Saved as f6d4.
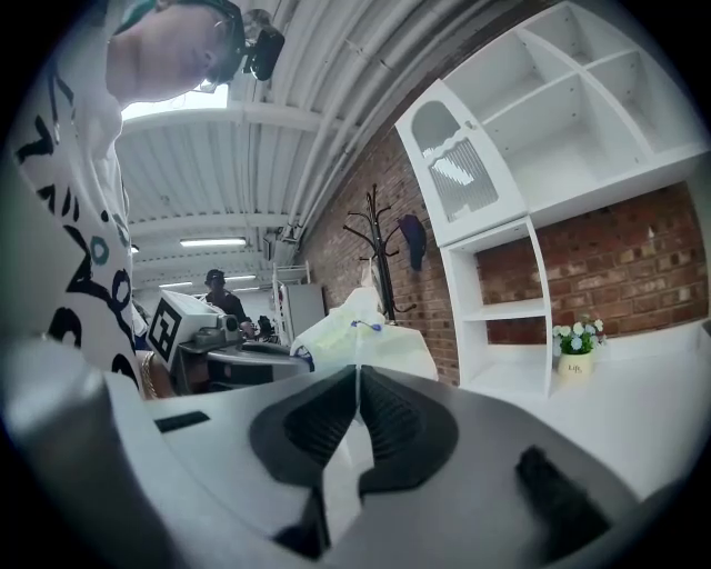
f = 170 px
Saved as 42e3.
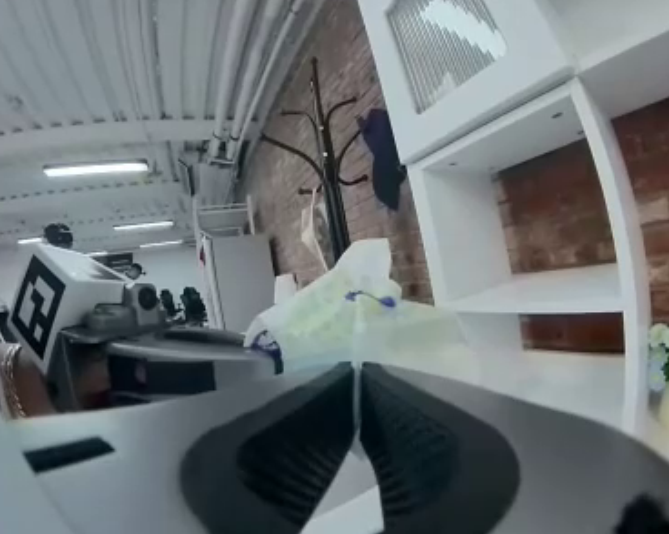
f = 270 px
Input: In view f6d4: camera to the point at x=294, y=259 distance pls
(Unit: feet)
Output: 13.7
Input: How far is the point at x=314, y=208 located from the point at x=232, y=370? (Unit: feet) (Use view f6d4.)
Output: 7.8
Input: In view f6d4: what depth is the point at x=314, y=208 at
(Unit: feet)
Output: 7.1
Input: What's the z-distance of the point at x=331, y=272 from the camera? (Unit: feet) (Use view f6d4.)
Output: 7.3
